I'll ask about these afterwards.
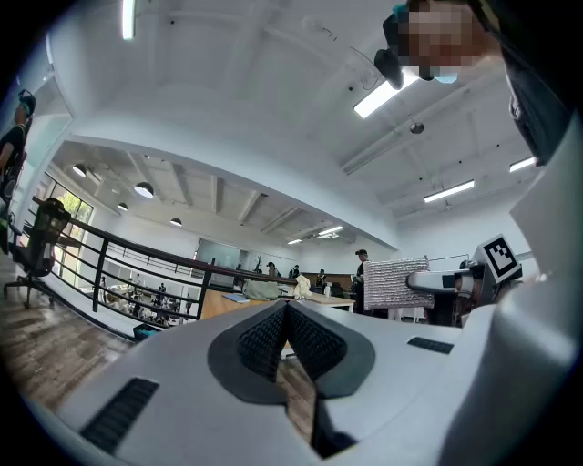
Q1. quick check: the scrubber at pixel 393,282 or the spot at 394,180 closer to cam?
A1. scrubber at pixel 393,282

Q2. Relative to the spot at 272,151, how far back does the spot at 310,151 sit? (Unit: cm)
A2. 42

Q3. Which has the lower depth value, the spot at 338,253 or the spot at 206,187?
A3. spot at 206,187

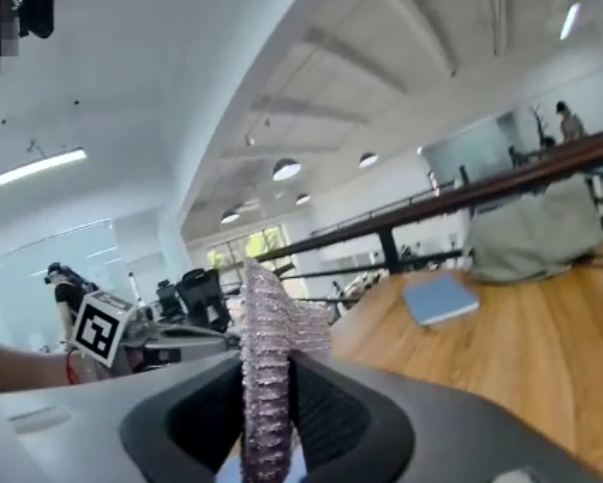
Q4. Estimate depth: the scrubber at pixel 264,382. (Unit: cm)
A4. 8

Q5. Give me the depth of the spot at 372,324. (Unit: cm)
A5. 53

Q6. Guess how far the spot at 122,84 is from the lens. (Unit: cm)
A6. 170

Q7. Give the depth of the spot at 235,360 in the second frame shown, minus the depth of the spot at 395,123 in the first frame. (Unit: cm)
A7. -157

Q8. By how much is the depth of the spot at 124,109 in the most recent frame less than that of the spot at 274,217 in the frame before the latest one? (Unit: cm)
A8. 357

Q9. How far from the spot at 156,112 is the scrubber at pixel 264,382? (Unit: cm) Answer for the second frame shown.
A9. 369

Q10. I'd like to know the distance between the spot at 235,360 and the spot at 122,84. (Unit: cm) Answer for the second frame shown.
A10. 331

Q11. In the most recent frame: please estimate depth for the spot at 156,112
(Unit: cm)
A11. 241

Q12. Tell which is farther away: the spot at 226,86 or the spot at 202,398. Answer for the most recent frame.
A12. spot at 226,86

